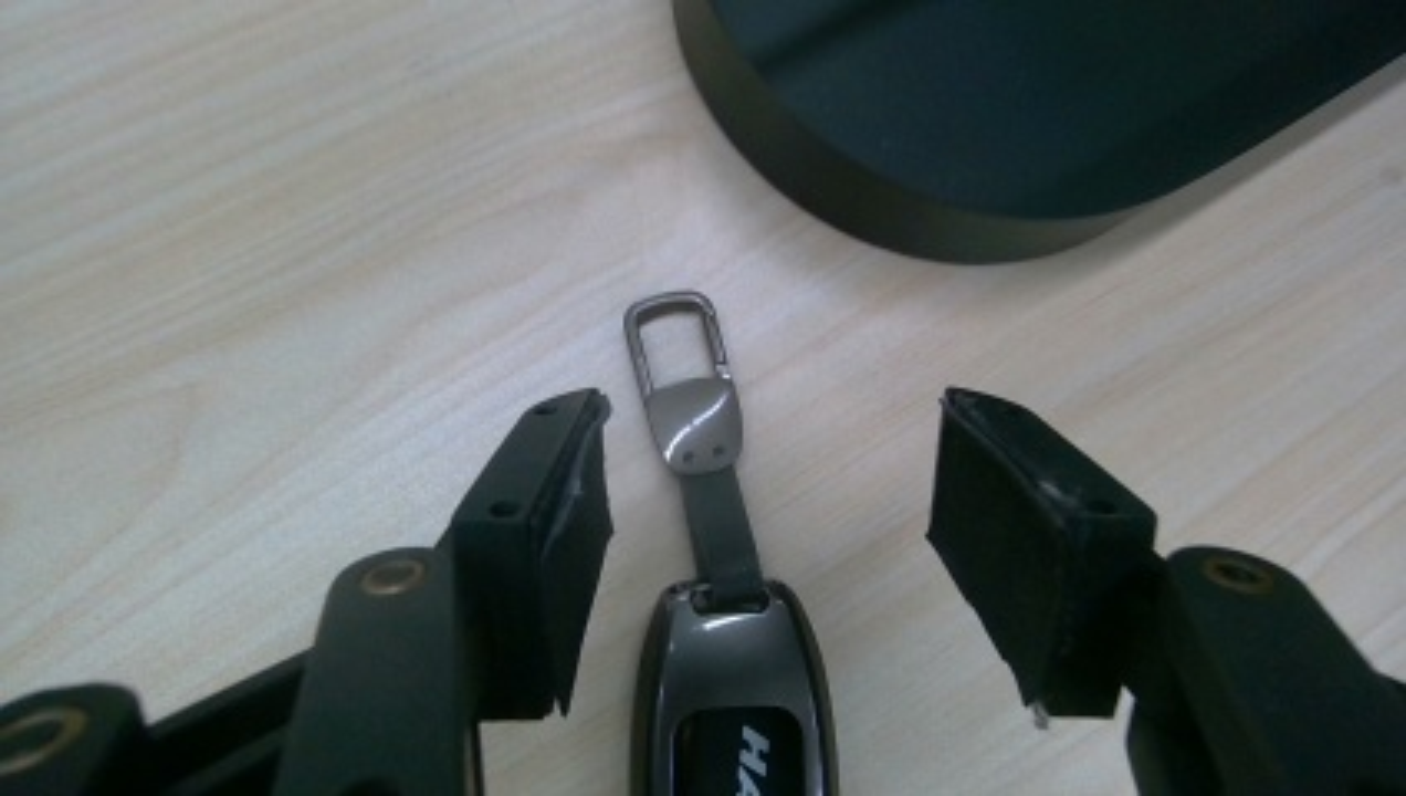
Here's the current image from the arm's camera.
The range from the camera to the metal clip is 160 millimetres.
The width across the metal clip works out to 21 millimetres.
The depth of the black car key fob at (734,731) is 137 millimetres.
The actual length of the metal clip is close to 43 millimetres.
